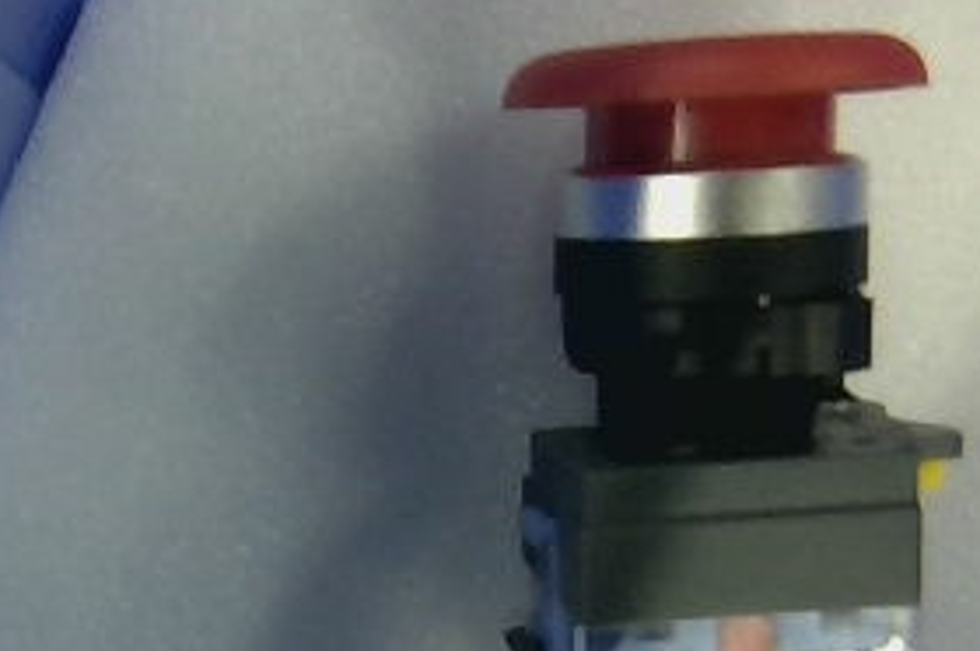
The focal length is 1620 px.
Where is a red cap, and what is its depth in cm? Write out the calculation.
Location: (691, 106)
Edge pixels: (713, 41), (720, 166)
Apparent size = √((720 − 713)² + (166 − 41)²) = 125 px
True size ≈ 1.2 cm
Depth = focal length × true size ÷ apparent size = 1620 × 1.2 ÷ 125 = 15.6 cm
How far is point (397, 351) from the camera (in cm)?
18.7
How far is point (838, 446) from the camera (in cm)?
16.0
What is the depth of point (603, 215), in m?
0.157
